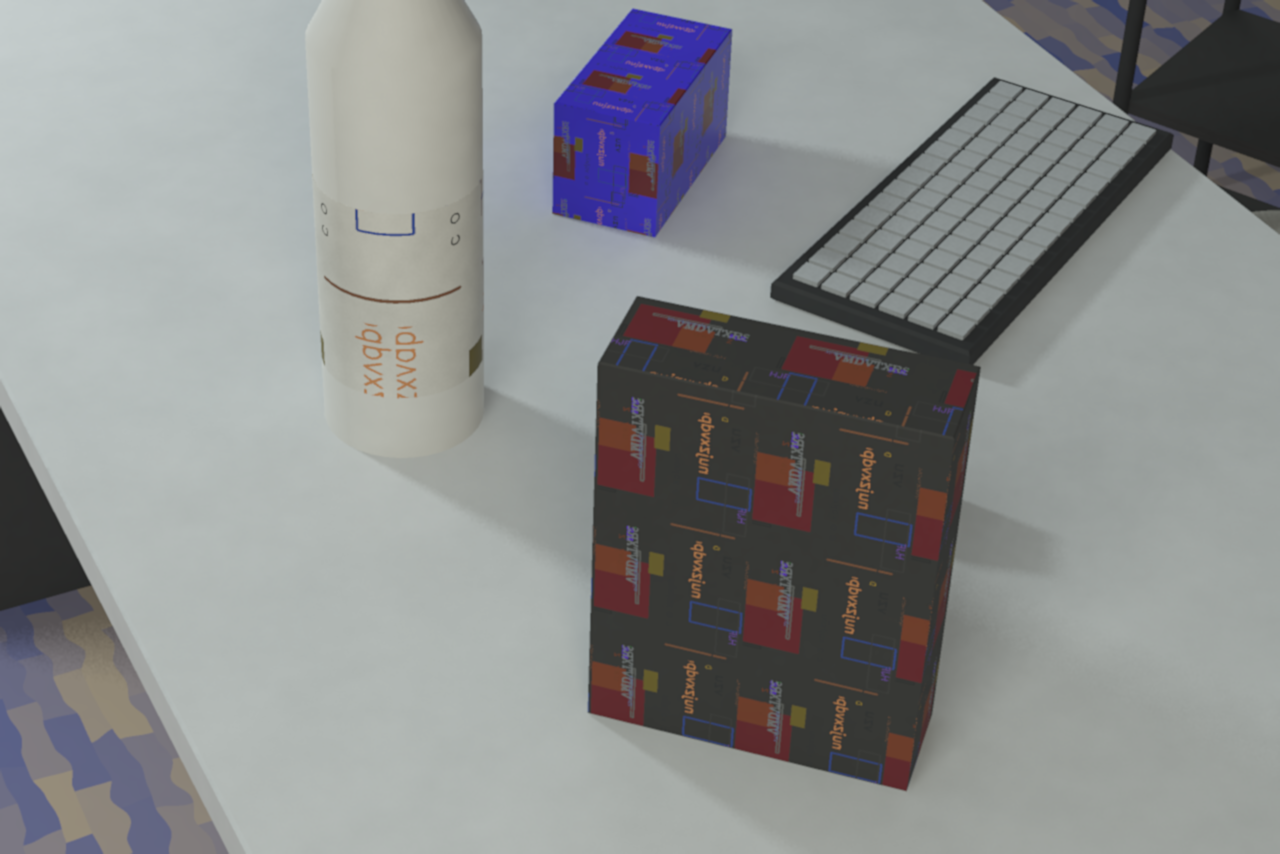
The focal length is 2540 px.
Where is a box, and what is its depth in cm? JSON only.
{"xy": [774, 537], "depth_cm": 111.9}
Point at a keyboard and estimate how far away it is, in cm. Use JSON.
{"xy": [973, 222], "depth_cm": 155.0}
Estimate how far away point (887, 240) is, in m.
1.529
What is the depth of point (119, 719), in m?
2.261
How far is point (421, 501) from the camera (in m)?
1.343
